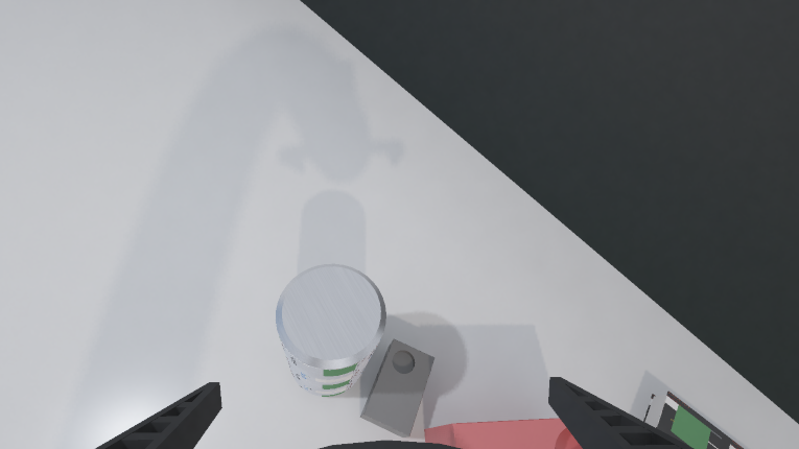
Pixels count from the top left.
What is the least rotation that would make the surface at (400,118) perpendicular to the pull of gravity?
0°
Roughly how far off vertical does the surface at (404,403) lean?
90°
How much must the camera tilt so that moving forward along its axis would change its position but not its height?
53°
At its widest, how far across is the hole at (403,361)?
1.9 cm
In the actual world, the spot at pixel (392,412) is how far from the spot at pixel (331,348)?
11.1 cm
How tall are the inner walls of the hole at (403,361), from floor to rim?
0.6 cm
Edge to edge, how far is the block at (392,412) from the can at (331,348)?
1.3 cm
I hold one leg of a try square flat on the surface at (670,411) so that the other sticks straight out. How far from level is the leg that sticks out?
90°
